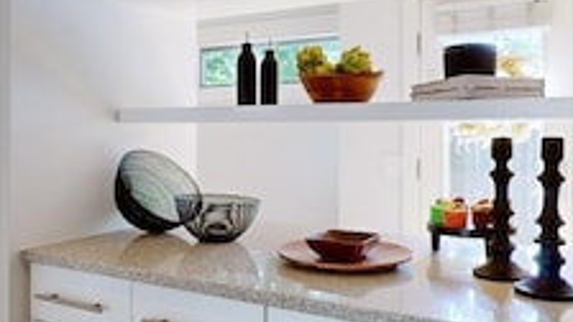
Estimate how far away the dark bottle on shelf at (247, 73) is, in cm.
172.3
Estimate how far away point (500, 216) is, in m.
1.375
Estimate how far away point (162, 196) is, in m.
1.923
